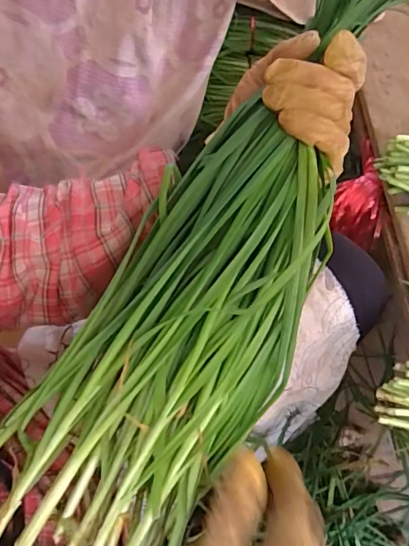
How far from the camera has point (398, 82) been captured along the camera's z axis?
0.569 m

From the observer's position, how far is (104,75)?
1.937 feet

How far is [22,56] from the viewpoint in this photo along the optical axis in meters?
0.584

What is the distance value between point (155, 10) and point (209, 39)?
0.076 meters

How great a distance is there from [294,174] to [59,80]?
0.441 m

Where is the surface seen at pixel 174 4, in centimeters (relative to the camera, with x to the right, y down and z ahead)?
(-3.5, -33.4, 57.3)

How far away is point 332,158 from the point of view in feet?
0.922

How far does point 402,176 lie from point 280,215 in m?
0.238

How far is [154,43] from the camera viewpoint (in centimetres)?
57.9

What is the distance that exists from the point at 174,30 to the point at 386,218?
360 mm

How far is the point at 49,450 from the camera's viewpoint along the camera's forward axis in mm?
239

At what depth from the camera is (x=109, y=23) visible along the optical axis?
558 mm

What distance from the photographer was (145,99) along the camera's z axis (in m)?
0.620

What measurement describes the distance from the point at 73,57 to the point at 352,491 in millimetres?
719

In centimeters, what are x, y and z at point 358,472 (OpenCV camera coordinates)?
(23.8, 30.6, 69.7)

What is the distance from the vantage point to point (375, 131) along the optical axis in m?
0.522

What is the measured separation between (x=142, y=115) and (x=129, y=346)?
1.493 ft

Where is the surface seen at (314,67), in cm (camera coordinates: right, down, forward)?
(6.6, -12.2, 27.0)
